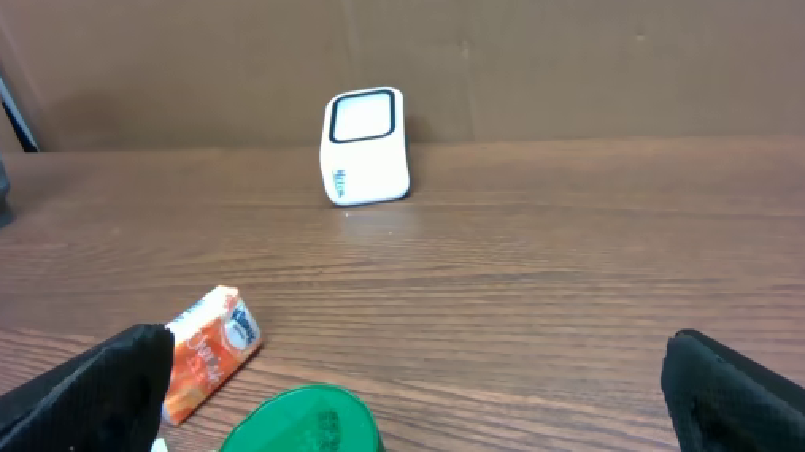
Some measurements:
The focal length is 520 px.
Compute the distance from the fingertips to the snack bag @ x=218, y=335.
28.6 centimetres
